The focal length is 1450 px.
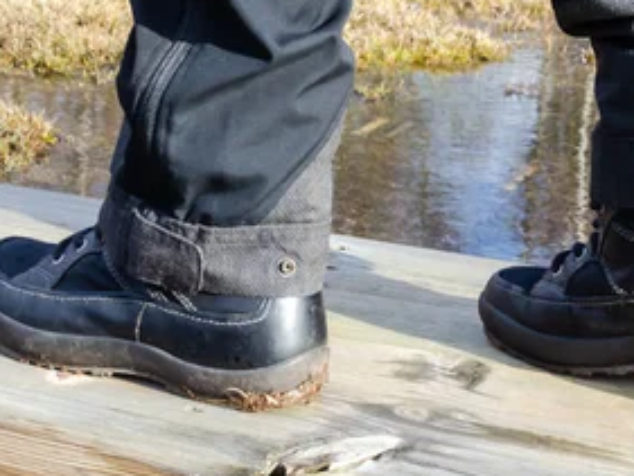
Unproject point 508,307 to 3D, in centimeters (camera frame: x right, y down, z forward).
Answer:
(33, 12, 248)

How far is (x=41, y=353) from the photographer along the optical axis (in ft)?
7.68

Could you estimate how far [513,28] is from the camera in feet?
32.2

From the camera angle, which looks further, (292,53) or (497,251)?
(497,251)

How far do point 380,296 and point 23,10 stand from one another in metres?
6.41

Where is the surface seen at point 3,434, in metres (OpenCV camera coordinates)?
(-0.46, 0.29, 2.12)

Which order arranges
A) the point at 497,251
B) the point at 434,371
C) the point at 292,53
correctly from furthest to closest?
the point at 497,251
the point at 434,371
the point at 292,53

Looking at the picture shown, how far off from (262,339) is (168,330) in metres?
0.16

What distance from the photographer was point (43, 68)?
25.8 feet

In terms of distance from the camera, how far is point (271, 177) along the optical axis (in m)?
2.12

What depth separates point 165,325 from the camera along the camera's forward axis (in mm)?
2224

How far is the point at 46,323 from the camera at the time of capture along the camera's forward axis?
2.32m

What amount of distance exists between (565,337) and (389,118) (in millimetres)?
4945

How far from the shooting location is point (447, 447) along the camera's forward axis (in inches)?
84.5

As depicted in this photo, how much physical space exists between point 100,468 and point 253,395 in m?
0.27

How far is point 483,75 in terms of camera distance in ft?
27.6

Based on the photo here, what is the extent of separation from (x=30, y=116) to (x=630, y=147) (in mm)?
4833

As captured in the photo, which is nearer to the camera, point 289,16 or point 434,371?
point 289,16

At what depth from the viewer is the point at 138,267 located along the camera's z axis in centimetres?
222

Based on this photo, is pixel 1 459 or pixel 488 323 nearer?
pixel 1 459

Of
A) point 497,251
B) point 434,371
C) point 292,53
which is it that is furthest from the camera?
point 497,251

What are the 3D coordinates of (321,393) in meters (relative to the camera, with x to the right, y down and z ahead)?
(0.01, 0.25, 2.34)

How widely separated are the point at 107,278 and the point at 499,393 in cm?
66
